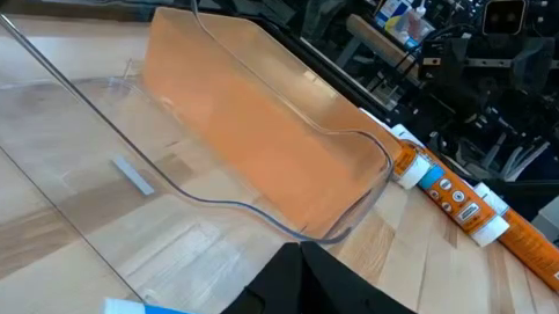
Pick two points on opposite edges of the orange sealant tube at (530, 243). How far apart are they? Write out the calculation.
Actual size: about 5.2 cm
Edges: (517, 258), (540, 233)
Apparent size = sqrt((540 - 517)^2 + (258 - 233)^2) = 34 px
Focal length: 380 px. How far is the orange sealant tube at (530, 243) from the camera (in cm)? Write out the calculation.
Depth = focal length * actual size / apparent size = 380 * 5.2 / 34 = 58.1 cm
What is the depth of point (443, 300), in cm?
39.9
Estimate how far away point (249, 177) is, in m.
0.350
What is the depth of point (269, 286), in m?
0.076
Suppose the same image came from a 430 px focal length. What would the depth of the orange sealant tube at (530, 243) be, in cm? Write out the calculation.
Depth = focal length * actual size / apparent size = 430 * 5.2 / 34 = 65.8 cm
